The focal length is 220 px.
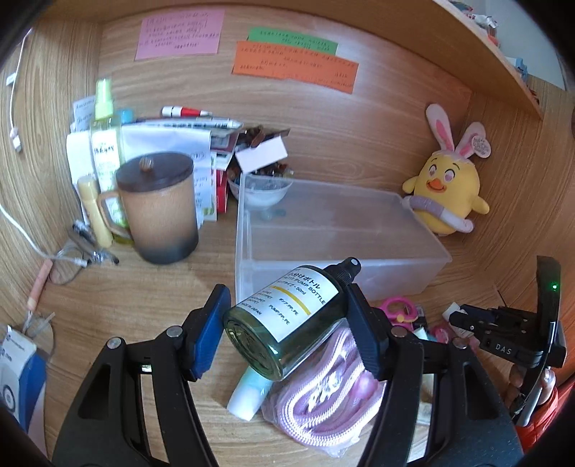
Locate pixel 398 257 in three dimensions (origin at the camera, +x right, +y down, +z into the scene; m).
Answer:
(0.180, 0.040, 0.327)

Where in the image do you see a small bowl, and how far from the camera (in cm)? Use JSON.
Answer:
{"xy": [259, 194], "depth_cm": 31.4}

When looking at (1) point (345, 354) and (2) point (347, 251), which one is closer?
(1) point (345, 354)

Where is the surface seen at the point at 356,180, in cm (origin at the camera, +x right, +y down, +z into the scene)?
(14.7, -11.2, 44.7)

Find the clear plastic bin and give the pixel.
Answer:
(362,281)

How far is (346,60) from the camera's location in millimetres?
287

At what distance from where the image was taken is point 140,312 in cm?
18.4

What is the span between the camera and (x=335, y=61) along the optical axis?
0.287 m

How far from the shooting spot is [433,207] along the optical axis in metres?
0.343

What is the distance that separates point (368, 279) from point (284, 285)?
0.143 meters

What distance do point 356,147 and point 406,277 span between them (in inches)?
11.08

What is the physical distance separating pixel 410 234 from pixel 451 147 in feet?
0.839

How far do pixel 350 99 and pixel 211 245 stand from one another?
13.40 inches

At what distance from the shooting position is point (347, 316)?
0.106 metres

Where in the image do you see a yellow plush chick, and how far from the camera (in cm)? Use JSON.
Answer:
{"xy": [446, 190], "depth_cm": 33.9}

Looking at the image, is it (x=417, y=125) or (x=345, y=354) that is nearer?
(x=345, y=354)

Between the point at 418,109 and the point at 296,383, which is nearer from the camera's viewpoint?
the point at 296,383

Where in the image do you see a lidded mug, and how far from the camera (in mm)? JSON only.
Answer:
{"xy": [160, 208], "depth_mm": 191}

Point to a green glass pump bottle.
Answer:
[288,316]

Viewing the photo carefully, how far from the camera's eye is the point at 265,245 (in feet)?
0.979

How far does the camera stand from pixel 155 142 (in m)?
0.208

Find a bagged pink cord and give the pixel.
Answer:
(323, 395)

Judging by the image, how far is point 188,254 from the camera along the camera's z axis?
254mm
